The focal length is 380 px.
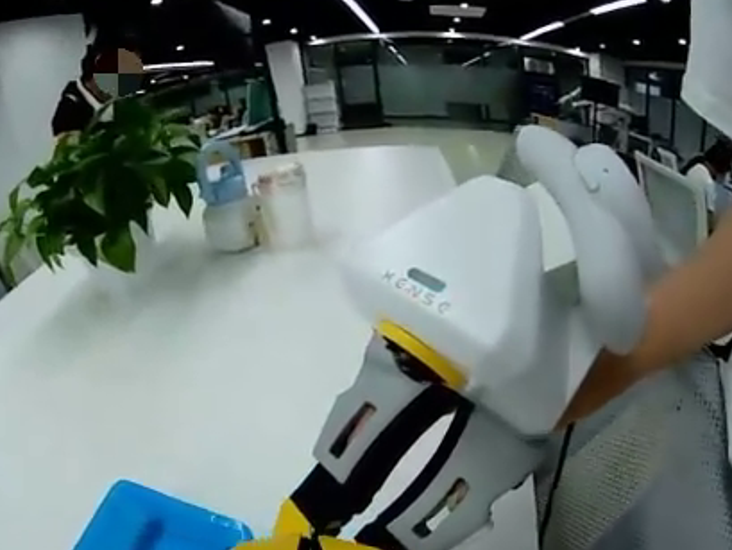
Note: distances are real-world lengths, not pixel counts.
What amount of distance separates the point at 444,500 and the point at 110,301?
0.65 m

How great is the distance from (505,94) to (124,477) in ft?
19.98

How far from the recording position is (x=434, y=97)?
5343mm

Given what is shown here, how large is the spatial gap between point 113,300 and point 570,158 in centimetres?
68.7

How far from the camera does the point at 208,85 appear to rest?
15.512 feet

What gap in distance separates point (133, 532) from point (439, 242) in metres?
0.30

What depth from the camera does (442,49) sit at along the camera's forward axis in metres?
4.92

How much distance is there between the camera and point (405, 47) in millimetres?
5021

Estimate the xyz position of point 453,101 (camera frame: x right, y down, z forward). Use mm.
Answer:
(1407, -2718, 5303)

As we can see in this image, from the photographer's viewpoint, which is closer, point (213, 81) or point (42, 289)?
point (42, 289)

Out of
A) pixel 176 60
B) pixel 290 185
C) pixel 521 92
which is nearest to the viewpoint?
pixel 290 185

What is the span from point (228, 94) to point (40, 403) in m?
5.57

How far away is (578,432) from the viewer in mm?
261

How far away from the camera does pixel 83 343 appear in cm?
45.2

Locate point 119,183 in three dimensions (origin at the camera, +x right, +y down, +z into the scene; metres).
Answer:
(-0.347, -0.151, 0.452)

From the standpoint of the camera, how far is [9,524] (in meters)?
0.18

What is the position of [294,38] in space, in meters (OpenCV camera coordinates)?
(-0.926, -3.756, 4.978)

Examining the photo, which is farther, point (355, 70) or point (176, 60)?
point (355, 70)

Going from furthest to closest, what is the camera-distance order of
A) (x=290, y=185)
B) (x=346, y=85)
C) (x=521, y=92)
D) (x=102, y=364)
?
(x=346, y=85)
(x=521, y=92)
(x=290, y=185)
(x=102, y=364)

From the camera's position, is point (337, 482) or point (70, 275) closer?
point (337, 482)

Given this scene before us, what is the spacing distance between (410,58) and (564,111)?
2.40 metres

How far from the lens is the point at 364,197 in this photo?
877mm

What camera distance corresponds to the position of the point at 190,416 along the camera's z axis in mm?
326
